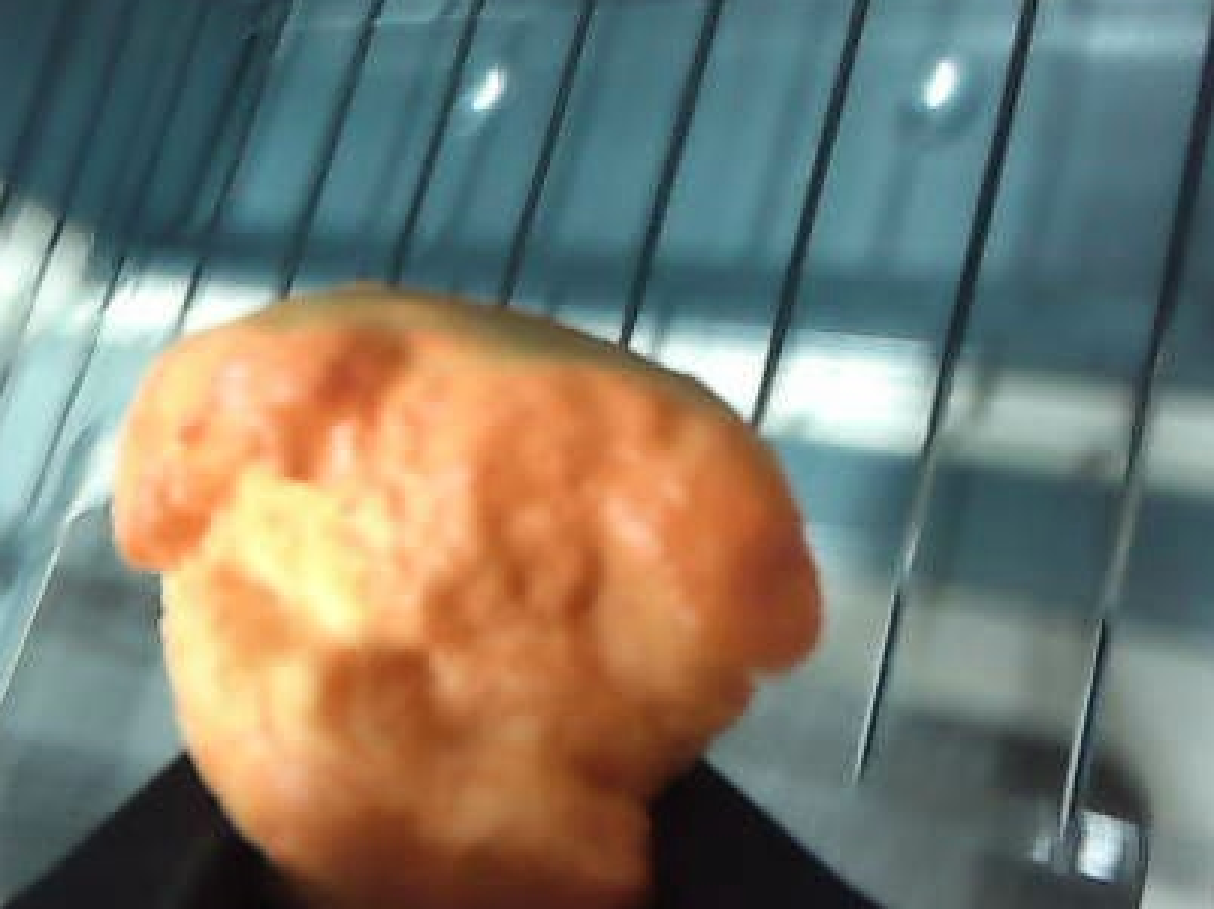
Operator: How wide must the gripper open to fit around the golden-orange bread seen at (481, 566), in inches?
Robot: It's about 1.7 in across.
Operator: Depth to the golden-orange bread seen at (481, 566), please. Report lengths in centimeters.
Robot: 8.4 cm.
